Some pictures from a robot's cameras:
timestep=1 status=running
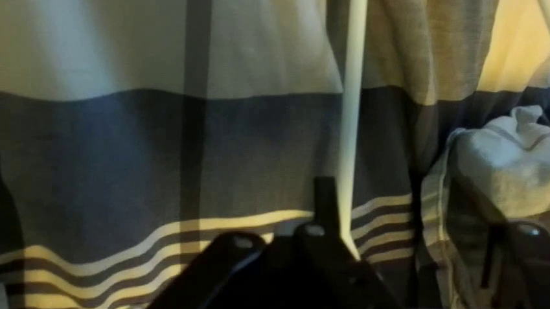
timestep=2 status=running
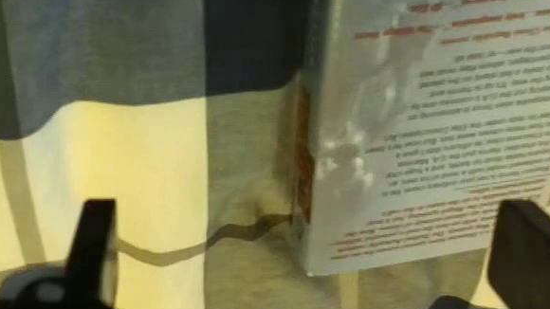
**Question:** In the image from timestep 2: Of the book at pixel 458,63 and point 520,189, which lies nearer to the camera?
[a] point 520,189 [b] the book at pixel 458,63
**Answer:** b

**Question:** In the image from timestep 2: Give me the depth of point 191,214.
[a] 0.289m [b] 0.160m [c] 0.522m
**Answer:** a

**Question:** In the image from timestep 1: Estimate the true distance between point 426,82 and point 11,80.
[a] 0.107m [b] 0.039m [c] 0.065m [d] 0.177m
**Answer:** d

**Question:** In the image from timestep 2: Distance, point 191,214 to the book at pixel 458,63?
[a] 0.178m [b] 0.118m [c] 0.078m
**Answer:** b

